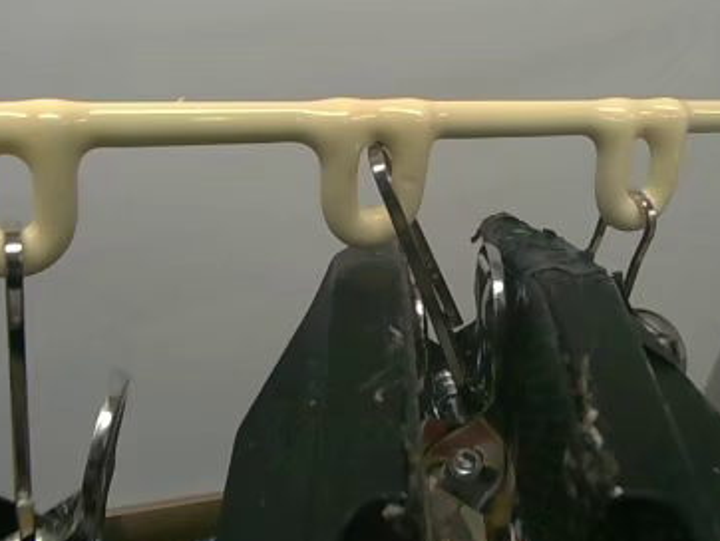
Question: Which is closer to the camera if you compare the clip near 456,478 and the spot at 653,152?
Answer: the clip near 456,478

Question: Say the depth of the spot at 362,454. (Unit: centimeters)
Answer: around 6.4 centimeters

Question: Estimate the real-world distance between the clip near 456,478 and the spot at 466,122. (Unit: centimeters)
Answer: around 4.7 centimeters

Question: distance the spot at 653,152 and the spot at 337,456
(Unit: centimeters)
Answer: around 8.7 centimeters

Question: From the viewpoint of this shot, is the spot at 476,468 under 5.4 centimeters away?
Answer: no

